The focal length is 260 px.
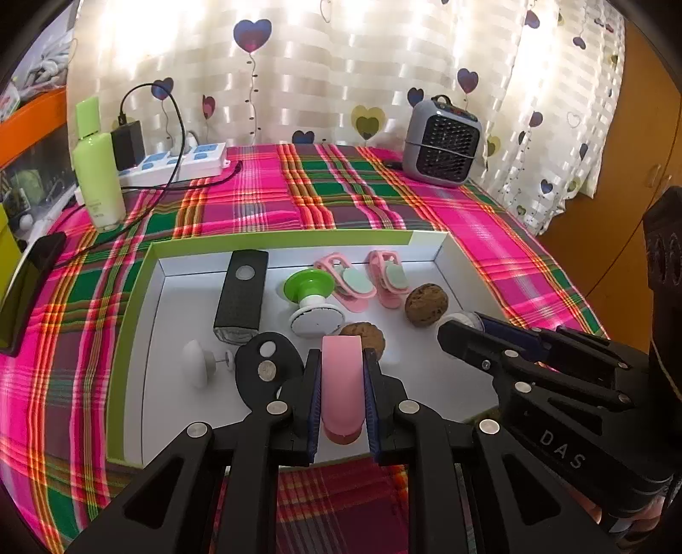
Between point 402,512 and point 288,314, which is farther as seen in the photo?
point 288,314

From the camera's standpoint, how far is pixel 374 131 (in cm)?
45.6

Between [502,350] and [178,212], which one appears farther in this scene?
[178,212]

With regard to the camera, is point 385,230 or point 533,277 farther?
point 533,277

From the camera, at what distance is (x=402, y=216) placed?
278 mm

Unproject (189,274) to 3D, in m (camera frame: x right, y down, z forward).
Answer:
(-0.116, -0.012, 0.178)

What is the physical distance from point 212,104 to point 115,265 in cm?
33.4

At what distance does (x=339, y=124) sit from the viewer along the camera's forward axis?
1.455ft

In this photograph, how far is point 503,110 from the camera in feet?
1.40

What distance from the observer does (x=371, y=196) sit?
0.30 metres

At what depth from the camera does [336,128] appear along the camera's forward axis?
0.45m

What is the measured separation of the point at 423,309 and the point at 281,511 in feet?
0.49

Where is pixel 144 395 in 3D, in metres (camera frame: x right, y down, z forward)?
(-0.116, 0.062, 0.114)

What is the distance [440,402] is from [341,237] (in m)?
0.13

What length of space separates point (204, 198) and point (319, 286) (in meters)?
0.20

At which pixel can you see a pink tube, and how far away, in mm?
(341, 384), 101 mm

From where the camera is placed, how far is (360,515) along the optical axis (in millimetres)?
97

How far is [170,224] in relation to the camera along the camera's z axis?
21.8cm
